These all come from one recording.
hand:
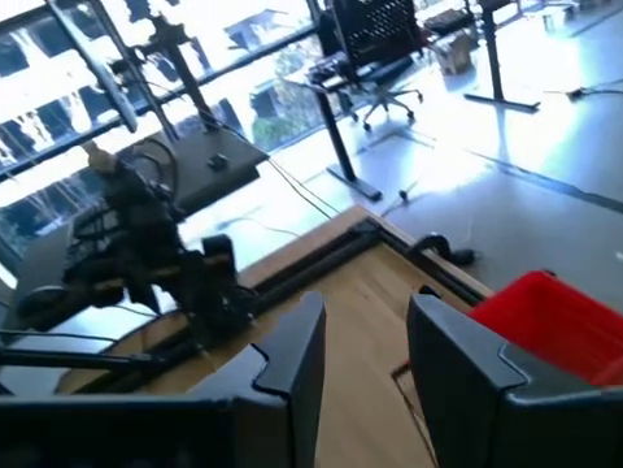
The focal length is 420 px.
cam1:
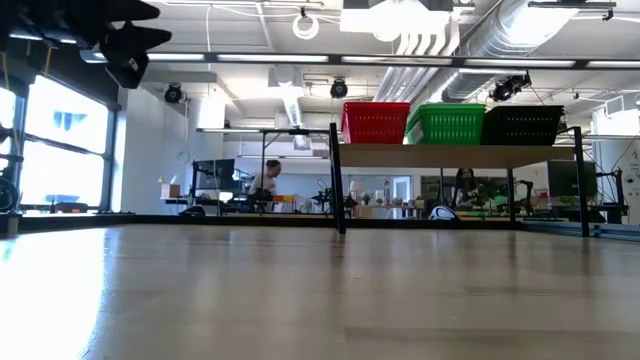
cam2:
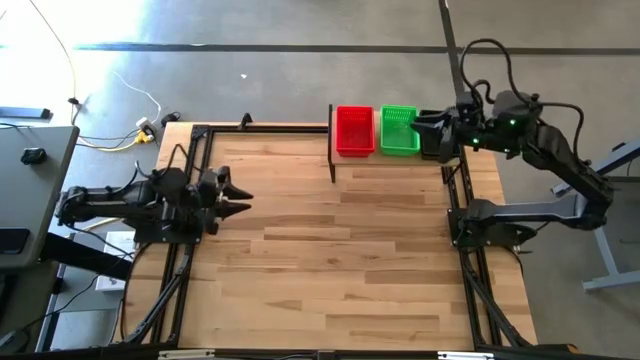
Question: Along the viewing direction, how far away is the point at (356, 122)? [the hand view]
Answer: About 4.13 m.

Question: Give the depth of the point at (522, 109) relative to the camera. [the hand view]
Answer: About 3.16 m.

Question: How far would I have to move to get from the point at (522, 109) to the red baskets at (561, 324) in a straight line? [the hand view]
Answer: About 3.28 m.

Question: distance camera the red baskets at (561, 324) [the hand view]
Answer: About 0.38 m.

